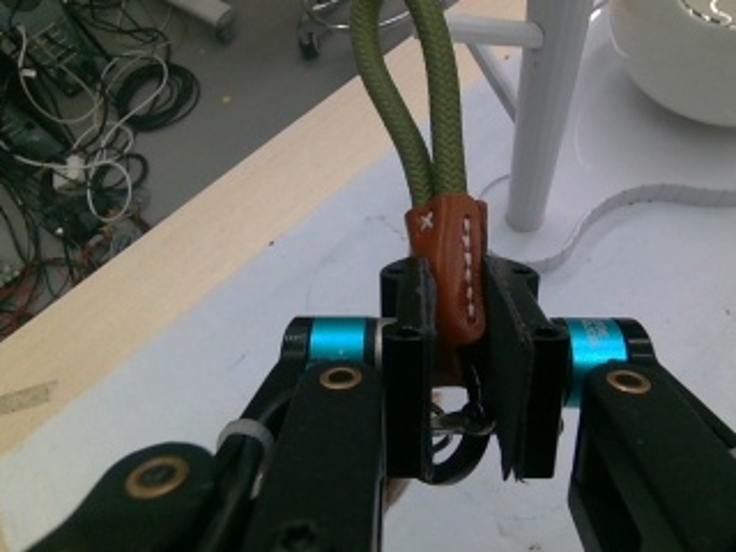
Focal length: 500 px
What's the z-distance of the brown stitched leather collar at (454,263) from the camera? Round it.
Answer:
0.09 m
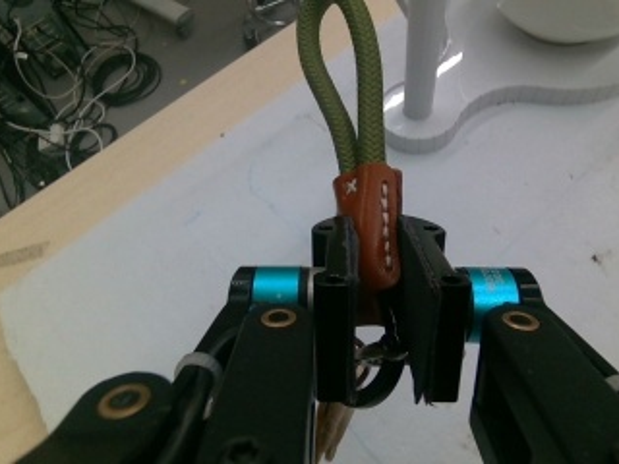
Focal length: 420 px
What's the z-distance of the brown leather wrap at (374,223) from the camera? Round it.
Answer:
0.09 m
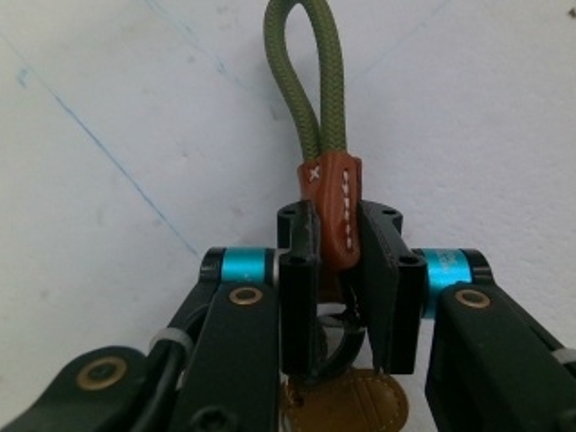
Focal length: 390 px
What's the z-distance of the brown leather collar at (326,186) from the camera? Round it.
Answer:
0.09 m
